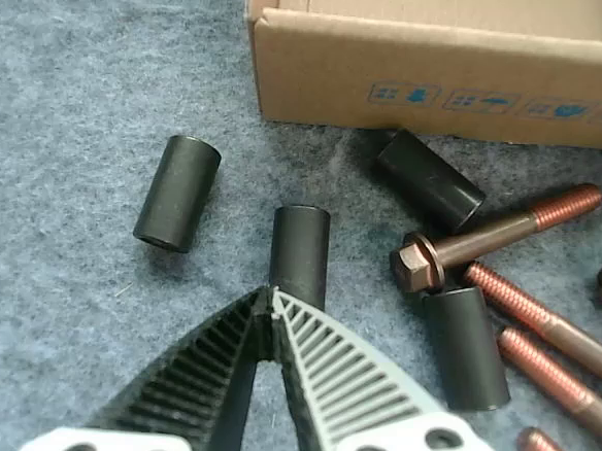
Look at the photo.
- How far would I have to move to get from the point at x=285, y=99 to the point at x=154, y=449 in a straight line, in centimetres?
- ~11 cm
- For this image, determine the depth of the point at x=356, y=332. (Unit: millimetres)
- Close to 147 mm.
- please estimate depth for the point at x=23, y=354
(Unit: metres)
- Somewhere near 0.14 m.
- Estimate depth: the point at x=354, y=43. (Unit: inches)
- Estimated at 5 in.
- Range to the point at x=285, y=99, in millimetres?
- 147 mm, roughly.
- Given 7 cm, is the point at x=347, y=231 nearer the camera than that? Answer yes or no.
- no
